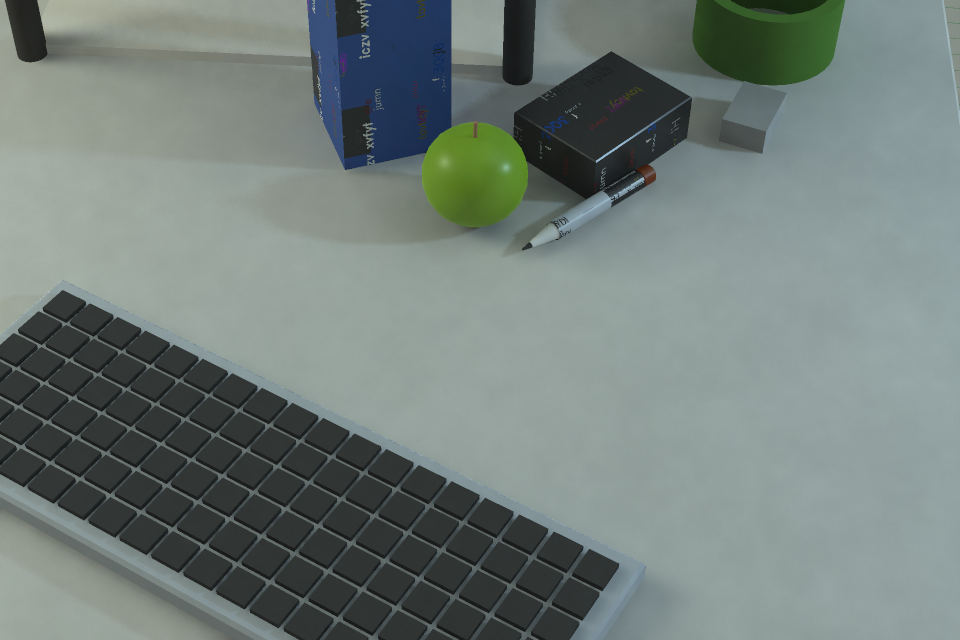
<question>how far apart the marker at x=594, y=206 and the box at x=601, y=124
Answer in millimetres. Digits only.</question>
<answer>53</answer>
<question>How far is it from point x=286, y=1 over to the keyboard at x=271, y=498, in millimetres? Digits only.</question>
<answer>424</answer>
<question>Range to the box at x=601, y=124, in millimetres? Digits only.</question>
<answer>967</answer>
